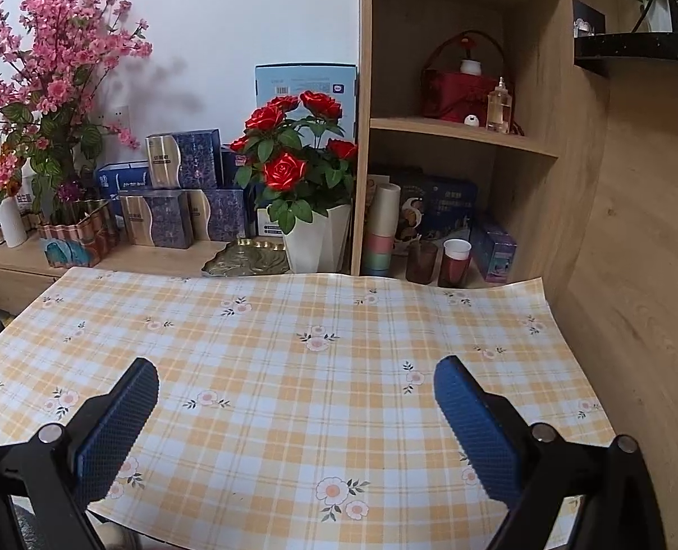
In this image, is the spot at [577, 409] over 93 cm away from the camera?
A. No
B. Yes
A
distance the spot at [577, 409] and the spot at [283, 227]
A. 98 cm
B. 151 cm
C. 64 cm
D. 232 cm
C
distance camera the spot at [565, 427]
A. 69 cm
B. 178 cm
C. 43 cm
D. 111 cm
C
camera to the spot at [10, 289] distance pls
A. 84 cm
B. 11 cm
C. 22 cm
D. 43 cm
A
If you measured from the camera, would the spot at [191, 161] or the spot at [283, 227] be closer?
A. the spot at [191, 161]
B. the spot at [283, 227]
B
